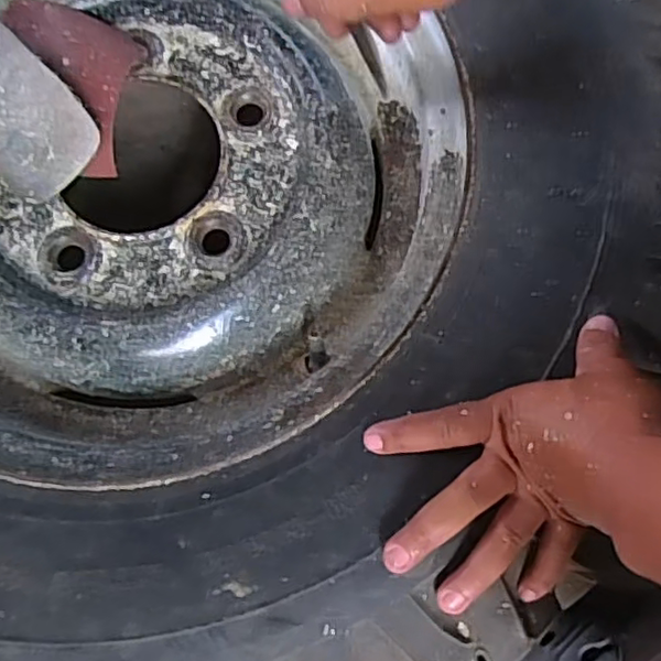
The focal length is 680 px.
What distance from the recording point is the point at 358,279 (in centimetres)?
47.4

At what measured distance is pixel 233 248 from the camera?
461 millimetres

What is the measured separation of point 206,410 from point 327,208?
15.4 centimetres

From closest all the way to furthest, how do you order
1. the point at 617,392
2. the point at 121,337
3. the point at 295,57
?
the point at 617,392 < the point at 121,337 < the point at 295,57

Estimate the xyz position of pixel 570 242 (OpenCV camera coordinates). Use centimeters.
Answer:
(13.8, -5.0, 39.0)

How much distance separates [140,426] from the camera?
451mm

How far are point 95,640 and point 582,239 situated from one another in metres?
0.34

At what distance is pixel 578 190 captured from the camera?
39.9 centimetres

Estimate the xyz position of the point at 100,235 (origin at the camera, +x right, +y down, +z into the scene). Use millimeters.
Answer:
(-152, -63, 467)

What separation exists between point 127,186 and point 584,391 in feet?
1.56

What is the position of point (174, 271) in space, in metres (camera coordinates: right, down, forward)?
(-0.102, -0.038, 0.460)

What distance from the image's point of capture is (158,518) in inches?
14.76

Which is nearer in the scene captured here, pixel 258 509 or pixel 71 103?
pixel 258 509

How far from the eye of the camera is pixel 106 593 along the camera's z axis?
1.155ft

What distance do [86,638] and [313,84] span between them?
36.4cm

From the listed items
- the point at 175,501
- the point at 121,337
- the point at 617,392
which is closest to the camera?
the point at 617,392

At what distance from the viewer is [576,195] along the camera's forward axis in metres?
0.40

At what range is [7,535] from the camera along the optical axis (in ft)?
1.23

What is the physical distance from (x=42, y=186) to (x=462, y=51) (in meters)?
0.29

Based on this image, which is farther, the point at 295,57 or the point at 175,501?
the point at 295,57

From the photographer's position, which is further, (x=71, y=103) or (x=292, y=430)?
(x=71, y=103)

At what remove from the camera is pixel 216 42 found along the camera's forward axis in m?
0.50
